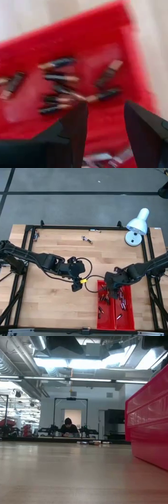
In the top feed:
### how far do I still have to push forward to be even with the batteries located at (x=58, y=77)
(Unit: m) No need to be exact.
Looking down the gripper's axis, the fingertips are behind the batteries located at (x=58, y=77) by 0.11 metres.

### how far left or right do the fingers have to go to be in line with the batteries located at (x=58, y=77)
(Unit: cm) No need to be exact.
Measured left/right from the fingertips, the batteries located at (x=58, y=77) sits 6 centimetres to the left.

